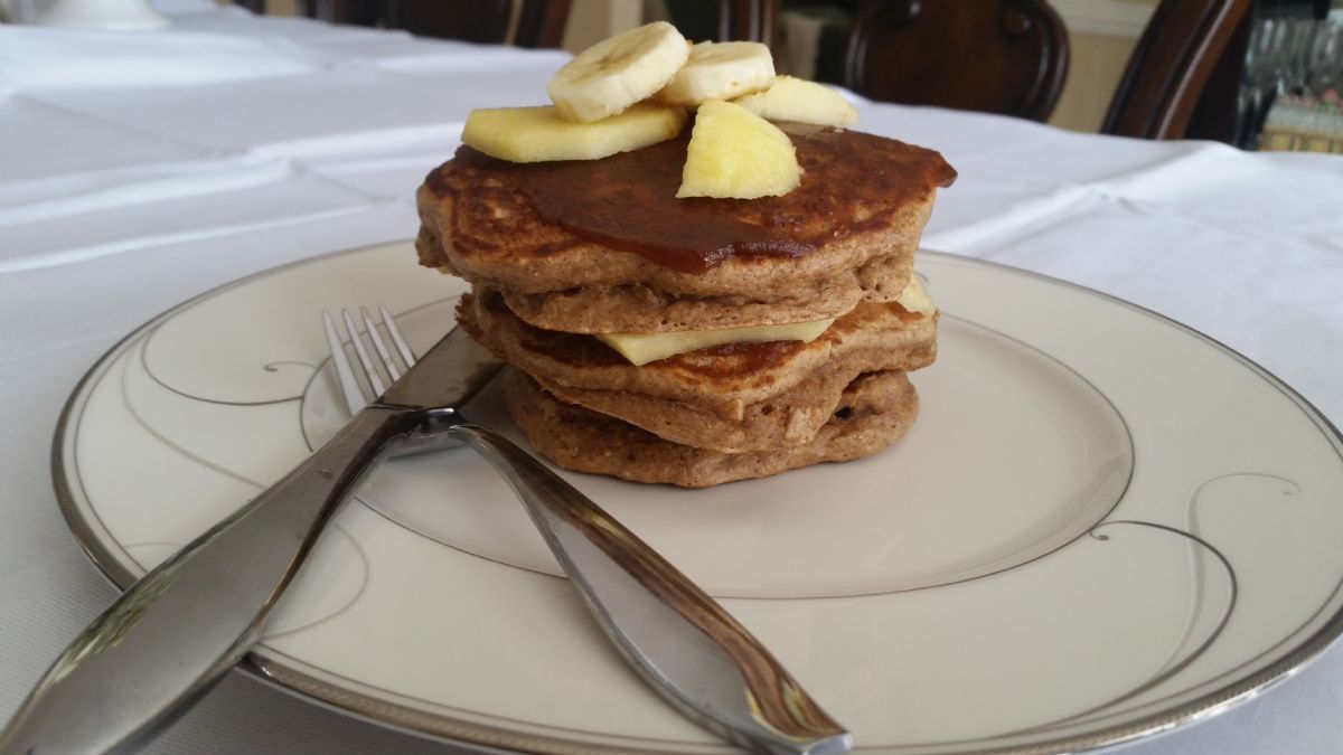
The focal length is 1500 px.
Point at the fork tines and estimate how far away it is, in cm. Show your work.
Pixel: (364, 356)
Edges: (360, 307), (371, 399)
Apparent size = sqrt((371 - 360)^2 + (399 - 307)^2) = 93 px
Real size: about 2.1 cm
Distance = focal length * real size / apparent size = 1500 * 2.1 / 93 = 33.9 cm
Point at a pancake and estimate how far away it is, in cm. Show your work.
Pixel: (683, 241)
Edges: (416, 241), (920, 228)
Apparent size = sqrt((920 - 416)^2 + (241 - 228)^2) = 504 px
Real size: about 10.0 cm
Distance = focal length * real size / apparent size = 1500 * 10.0 / 504 = 29.8 cm
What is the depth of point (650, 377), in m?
0.298
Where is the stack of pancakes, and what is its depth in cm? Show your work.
Pixel: (683, 285)
Edges: (421, 261), (932, 321)
Apparent size = sqrt((932 - 421)^2 + (321 - 261)^2) = 515 px
Real size: about 10.5 cm
Distance = focal length * real size / apparent size = 1500 * 10.5 / 515 = 30.6 cm
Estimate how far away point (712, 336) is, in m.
0.303
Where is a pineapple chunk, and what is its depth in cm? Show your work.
Pixel: (706, 339)
Edges: (602, 341), (833, 320)
Apparent size = sqrt((833 - 602)^2 + (341 - 320)^2) = 232 px
Real size: about 4.6 cm
Distance = focal length * real size / apparent size = 1500 * 4.6 / 232 = 29.7 cm
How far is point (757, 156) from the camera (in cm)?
30.0
